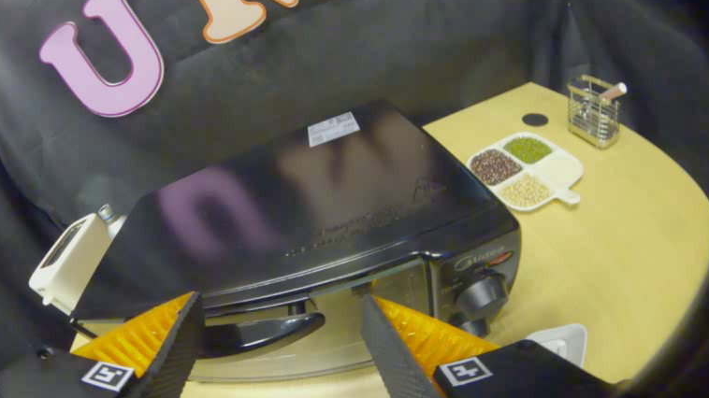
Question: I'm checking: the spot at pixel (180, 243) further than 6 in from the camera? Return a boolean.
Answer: True

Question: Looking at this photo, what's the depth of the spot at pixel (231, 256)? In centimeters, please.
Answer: About 17.8 cm.

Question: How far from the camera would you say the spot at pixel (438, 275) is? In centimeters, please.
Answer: About 14.9 cm.

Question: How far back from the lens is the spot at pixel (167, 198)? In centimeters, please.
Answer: About 27.8 cm.

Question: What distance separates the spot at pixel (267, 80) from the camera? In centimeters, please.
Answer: About 51.3 cm.

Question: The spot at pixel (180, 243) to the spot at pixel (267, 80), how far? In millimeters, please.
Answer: About 427 mm.

